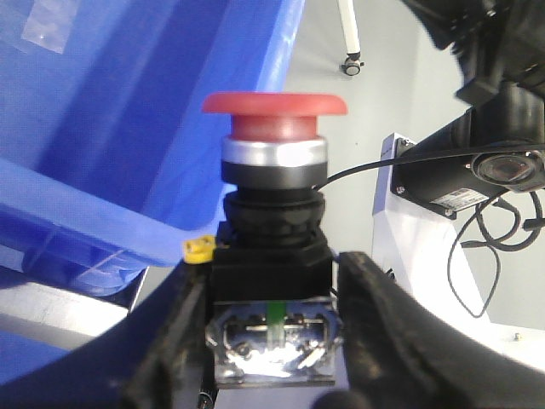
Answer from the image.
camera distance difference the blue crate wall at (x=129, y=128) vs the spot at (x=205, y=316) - 24.0 cm
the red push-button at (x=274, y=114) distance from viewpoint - 9.4 cm
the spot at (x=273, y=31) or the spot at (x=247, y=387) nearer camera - The spot at (x=247, y=387)
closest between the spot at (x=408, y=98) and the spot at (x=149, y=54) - The spot at (x=149, y=54)
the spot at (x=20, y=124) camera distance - 30.4 cm
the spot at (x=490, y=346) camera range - 48.6 cm
